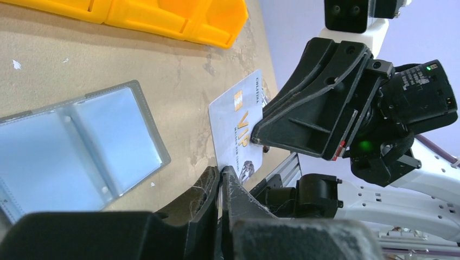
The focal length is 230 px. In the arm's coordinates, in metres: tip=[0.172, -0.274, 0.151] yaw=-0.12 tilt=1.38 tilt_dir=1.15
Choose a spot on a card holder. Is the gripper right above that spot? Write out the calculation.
Card holder: at (82, 145)
Spot straight below the gripper: (103, 187)
Error right in the image ~ -0.029 m
Error up in the image ~ 0.032 m
Image right, in the arm's axes = (cos(yaw), sin(yaw)) = (cos(-0.12), sin(-0.12)) = (0.993, -0.120)
Image up, in the arm's axes = (-sin(yaw), cos(yaw)) = (0.120, 0.993)
Move = error right * image right + error up * image up = -0.029 * (0.993, -0.120) + 0.032 * (0.120, 0.993) = (-0.025, 0.035) m
New position = tip + move = (0.172, -0.274) + (-0.025, 0.035) = (0.147, -0.239) m
Length of the move = sqrt((-0.025)**2 + 0.035**2) = 0.043 m
Lined up (within 0.02 m)? 0.043 >= 0.02, so no
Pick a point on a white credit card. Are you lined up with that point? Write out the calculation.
White credit card: at (235, 109)
Spot straight below the gripper: (103, 187)
Error right in the image ~ -0.017 m (measured in the arm's xy plane; from this camera angle, the point appears right of the landing spot)
Error up in the image ~ 0.031 m
Image right, in the arm's axes = (cos(yaw), sin(yaw)) = (cos(-0.12), sin(-0.12)) = (0.993, -0.120)
Image up, in the arm's axes = (-sin(yaw), cos(yaw)) = (0.120, 0.993)
Move = error right * image right + error up * image up = -0.017 * (0.993, -0.120) + 0.031 * (0.120, 0.993) = (-0.013, 0.033) m
New position = tip + move = (0.172, -0.274) + (-0.013, 0.033) = (0.159, -0.241) m
Length of the move = sqrt((-0.013)**2 + 0.033**2) = 0.035 m
Lined up (within 0.02 m)? 0.035 >= 0.02, so no
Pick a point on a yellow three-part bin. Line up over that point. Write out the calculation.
Yellow three-part bin: at (189, 25)
Spot straight below the gripper: (103, 187)
Error right in the image ~ 0.041 m
Error up in the image ~ 0.209 m
Image right, in the arm's axes = (cos(yaw), sin(yaw)) = (cos(-0.12), sin(-0.12)) = (0.993, -0.120)
Image up, in the arm's axes = (-sin(yaw), cos(yaw)) = (0.120, 0.993)
Move = error right * image right + error up * image up = 0.041 * (0.993, -0.120) + 0.209 * (0.120, 0.993) = (0.066, 0.203) m
New position = tip + move = (0.172, -0.274) + (0.066, 0.203) = (0.238, -0.071) m
Length of the move = sqrt(0.066**2 + 0.203**2) = 0.213 m
Lined up already (within 0.02 m)? 0.213 >= 0.02, so no
